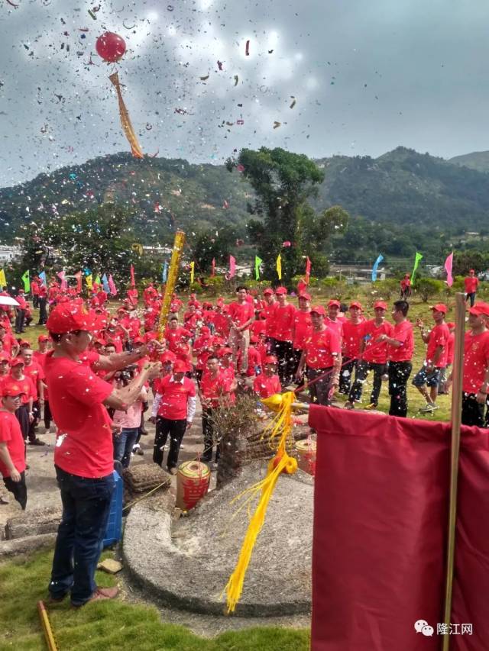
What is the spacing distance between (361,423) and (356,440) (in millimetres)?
60

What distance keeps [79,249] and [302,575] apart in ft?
111

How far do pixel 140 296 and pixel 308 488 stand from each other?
2342cm

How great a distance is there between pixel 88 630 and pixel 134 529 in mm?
1240

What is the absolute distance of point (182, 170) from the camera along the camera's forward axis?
5884 cm

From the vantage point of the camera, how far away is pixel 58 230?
1463 inches

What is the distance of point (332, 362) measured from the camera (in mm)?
7574

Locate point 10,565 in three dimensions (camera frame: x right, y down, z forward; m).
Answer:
(-2.01, 2.07, 4.34)

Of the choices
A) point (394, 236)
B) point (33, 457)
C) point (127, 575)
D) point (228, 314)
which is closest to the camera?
point (127, 575)

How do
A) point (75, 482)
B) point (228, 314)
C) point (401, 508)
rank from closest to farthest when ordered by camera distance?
point (401, 508)
point (75, 482)
point (228, 314)

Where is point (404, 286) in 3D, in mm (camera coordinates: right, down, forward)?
(6259, -1524, 19797)

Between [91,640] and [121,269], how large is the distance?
105ft

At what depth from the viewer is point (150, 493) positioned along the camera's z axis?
17.2 feet

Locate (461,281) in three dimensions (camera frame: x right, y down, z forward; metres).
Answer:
(10.04, -2.05, 23.38)

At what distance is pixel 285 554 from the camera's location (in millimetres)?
4254

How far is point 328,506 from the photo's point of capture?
1.77 m

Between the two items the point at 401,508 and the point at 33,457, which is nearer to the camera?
the point at 401,508

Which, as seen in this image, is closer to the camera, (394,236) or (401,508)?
(401,508)

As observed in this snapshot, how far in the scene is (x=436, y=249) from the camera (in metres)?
58.3

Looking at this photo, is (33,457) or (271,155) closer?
(33,457)

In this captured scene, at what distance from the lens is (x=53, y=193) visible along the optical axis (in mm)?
32969

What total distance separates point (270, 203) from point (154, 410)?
33.0m

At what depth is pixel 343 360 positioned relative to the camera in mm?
9859
